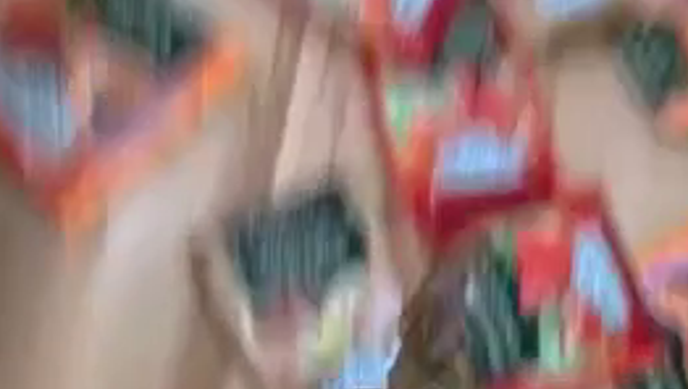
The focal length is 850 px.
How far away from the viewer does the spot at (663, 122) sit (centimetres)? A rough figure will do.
33 cm

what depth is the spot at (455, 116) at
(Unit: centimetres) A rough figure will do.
29 cm

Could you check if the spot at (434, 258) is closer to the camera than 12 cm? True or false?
false

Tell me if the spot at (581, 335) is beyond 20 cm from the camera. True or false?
true

